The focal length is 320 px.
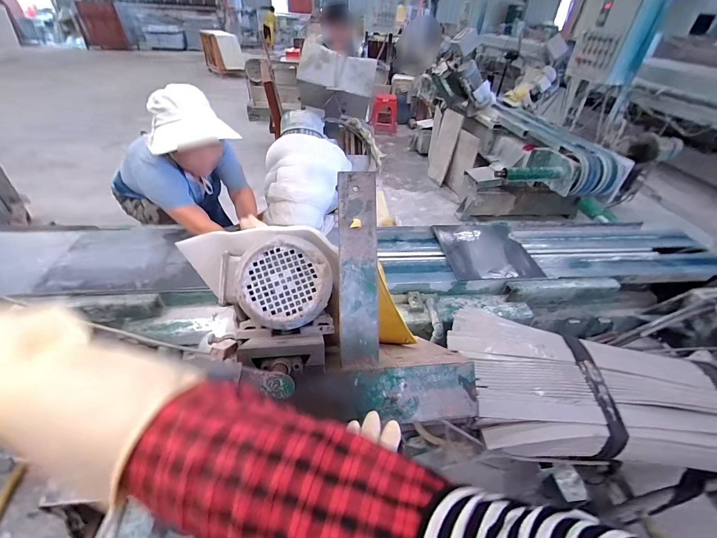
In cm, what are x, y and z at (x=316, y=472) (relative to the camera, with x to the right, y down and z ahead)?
(-2.6, 12.6, 19.7)

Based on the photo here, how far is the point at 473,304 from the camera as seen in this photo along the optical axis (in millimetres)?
994

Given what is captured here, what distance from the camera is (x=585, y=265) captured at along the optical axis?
3.662 ft

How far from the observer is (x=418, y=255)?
1119mm

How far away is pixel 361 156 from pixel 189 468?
1.236 meters

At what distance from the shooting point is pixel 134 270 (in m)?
0.912

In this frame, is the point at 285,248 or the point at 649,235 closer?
the point at 285,248

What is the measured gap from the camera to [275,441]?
0.208 metres

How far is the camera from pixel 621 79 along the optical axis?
2.026 m

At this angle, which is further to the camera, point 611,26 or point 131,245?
point 611,26

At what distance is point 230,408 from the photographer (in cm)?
22.7

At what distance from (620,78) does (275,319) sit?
8.854 ft

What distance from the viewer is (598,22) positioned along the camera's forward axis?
188.5 centimetres

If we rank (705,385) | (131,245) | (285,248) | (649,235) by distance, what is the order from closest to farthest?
1. (285,248)
2. (705,385)
3. (131,245)
4. (649,235)

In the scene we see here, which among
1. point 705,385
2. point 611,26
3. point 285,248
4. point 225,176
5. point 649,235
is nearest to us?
point 285,248

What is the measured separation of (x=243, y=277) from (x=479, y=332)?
1.973 ft

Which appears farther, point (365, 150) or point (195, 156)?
point (365, 150)

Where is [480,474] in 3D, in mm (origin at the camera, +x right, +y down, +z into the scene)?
(378, 633, 983)

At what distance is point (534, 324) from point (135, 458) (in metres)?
1.114

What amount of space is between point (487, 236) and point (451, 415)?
811 millimetres

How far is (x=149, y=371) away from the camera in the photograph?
258 mm

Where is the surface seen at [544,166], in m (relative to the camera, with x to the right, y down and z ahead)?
(1.420, -0.778, 2.420)

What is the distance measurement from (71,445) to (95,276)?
0.853m
